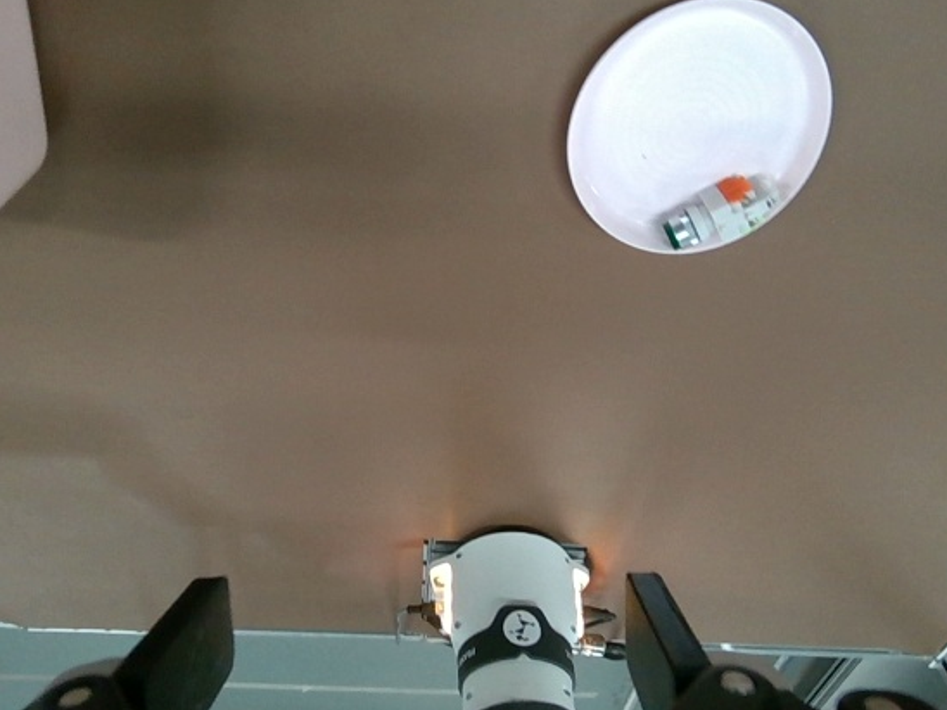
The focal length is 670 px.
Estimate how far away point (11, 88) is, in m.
0.408
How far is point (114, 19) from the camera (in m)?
0.438
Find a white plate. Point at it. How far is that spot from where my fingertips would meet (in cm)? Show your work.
Where the fingertips would meet: pixel (428, 584), depth ≈ 16.4 cm
White plate: pixel (712, 92), depth ≈ 47.1 cm
Forward = object depth - fingertip depth = 47.1 - 16.4 = 30.7 cm
Right of the fingertips ≈ 18.1 cm
Down from the fingertips ≈ -23.6 cm
Straight-line distance = sqrt(forward^2 + right^2 + down^2) = sqrt(30.7^2 + 18.1^2 + (-23.6)^2) = 42.7 cm
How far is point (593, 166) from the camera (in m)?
0.499
